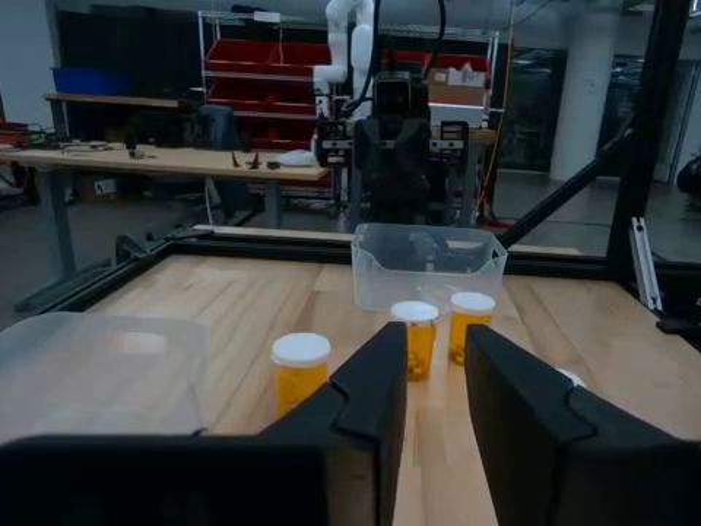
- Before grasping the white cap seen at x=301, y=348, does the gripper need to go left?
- Yes
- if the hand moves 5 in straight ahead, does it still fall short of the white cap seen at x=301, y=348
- Yes
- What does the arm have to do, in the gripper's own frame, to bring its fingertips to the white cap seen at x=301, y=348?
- Left by 3.5 in; down by 5.2 in; forward by 9.1 in
